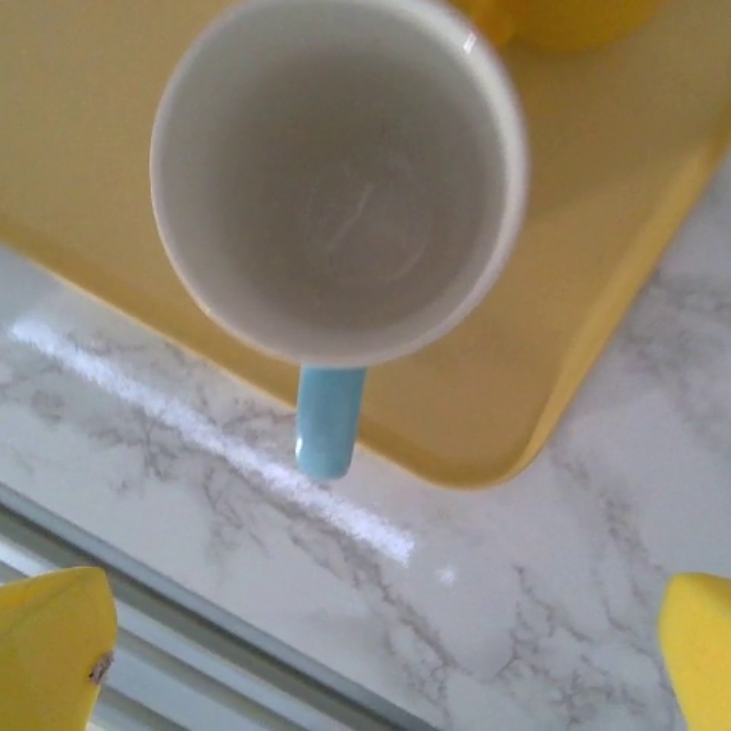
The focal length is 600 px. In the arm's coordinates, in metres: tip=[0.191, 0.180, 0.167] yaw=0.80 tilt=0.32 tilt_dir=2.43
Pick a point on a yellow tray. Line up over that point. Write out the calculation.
Yellow tray: at (26, 98)
Spot straight below the gripper: (396, 420)
Offset right in the image ≈ -0.140 m
Offset up in the image ≈ 0.124 m
Image right, in the arm's axes = (cos(yaw), sin(yaw)) = (cos(0.80), sin(0.80)) = (0.697, 0.717)
Image up, in the arm's axes = (-sin(yaw), cos(yaw)) = (-0.717, 0.697)
Move = offset right × image right + offset up × image up = -0.140 × (0.697, 0.717) + 0.124 × (-0.717, 0.697) = (-0.186, -0.014) m
Target = tip + move = (0.191, 0.180) + (-0.186, -0.014) = (0.005, 0.166) m
Distance to move = √((-0.186)² + (-0.014)²) = 0.187 m
Lined up before moving (within 0.02 m)? 0.187 ≥ 0.02, so no
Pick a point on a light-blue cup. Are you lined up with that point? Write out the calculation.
Light-blue cup: at (405, 174)
Spot straight below the gripper: (396, 420)
Offset right in the image ≈ 0.004 m
Offset up in the image ≈ 0.095 m
Image right, in the arm's axes = (cos(yaw), sin(yaw)) = (cos(0.80), sin(0.80)) = (0.697, 0.717)
Image up, in the arm's axes = (-sin(yaw), cos(yaw)) = (-0.717, 0.697)
Move = offset right × image right + offset up × image up = 0.004 × (0.697, 0.717) + 0.095 × (-0.717, 0.697) = (-0.065, 0.069) m
Target = tip + move = (0.191, 0.180) + (-0.065, 0.069) = (0.126, 0.249) m
Distance to move = √((-0.065)² + 0.069²) = 0.095 m
Lined up (within 0.02 m)? 0.095 ≥ 0.02, so no
